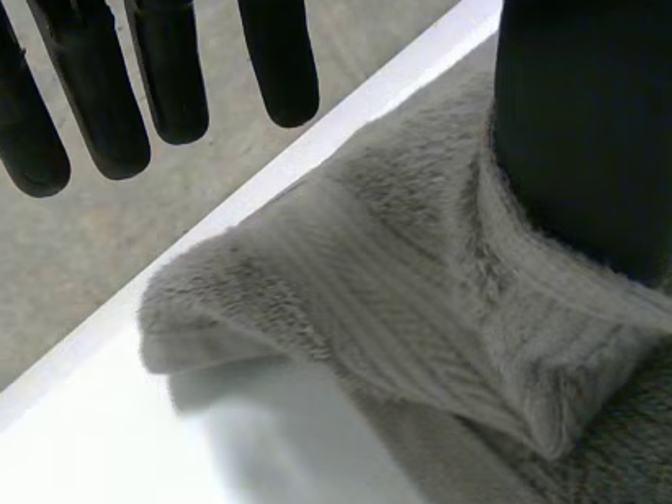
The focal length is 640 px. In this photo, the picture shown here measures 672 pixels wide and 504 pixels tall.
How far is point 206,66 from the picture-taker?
0.588 m

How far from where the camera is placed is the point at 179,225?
0.603m

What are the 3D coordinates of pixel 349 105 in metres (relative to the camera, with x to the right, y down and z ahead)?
(0.011, -0.134, 0.595)

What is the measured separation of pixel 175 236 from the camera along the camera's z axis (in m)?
0.603

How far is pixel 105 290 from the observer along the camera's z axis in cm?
59.1

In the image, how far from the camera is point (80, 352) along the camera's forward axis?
483mm

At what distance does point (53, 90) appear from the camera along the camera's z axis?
547 millimetres

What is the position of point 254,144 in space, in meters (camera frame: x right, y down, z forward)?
(-0.079, -0.103, 0.614)

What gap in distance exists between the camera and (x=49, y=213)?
564 millimetres

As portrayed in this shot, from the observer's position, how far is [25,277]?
1.859 feet

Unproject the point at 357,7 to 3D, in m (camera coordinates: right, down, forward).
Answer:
(0.019, -0.235, 0.624)

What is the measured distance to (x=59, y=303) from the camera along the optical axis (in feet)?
1.904
